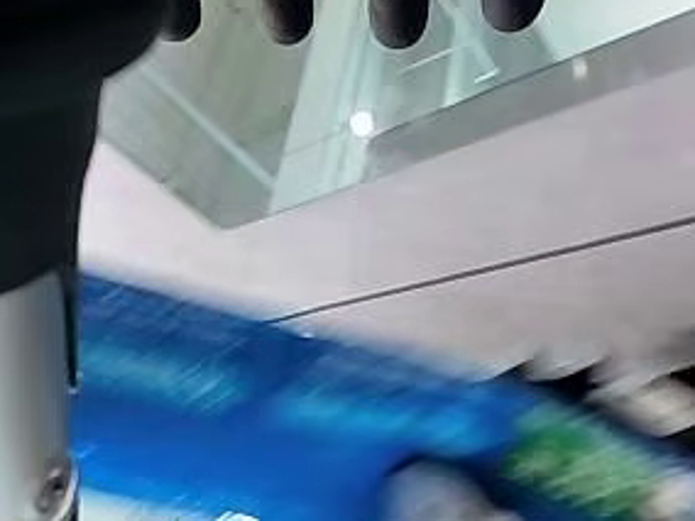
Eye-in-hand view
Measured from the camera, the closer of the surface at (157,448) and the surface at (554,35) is the surface at (157,448).
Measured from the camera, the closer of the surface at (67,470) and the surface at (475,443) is the surface at (67,470).
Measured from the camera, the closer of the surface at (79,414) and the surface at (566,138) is the surface at (79,414).
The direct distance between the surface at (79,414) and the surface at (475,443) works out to 115 mm.
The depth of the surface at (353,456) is 224 mm.
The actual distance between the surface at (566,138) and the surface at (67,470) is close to 643 mm.
